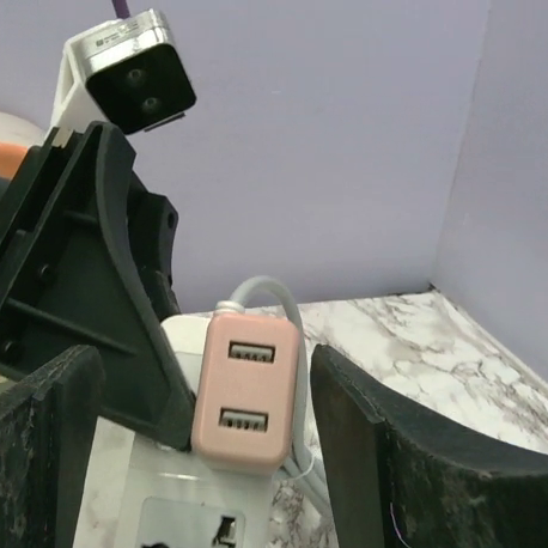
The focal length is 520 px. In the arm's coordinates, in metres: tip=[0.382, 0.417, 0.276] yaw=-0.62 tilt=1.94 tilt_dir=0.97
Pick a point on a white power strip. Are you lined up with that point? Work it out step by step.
White power strip: at (195, 509)
Where the gripper would land if it went straight down: (200, 437)
Offset right in the image ≈ -0.001 m
Offset up in the image ≈ -0.009 m
Image right, in the arm's axes = (cos(yaw), sin(yaw)) = (cos(-0.62), sin(-0.62)) = (0.814, -0.581)
Image up, in the arm's axes = (-sin(yaw), cos(yaw)) = (0.581, 0.814)
Move = offset right · image right + offset up · image up = -0.001 · (0.814, -0.581) + (-0.009) · (0.581, 0.814) = (-0.006, -0.007) m
Target = tip + move = (0.382, 0.417) + (-0.006, -0.007) = (0.376, 0.410) m
Distance to move = √((-0.006)² + (-0.007)²) = 0.009 m
Lined up (within 0.02 m)? 0.009 < 0.02, so yes
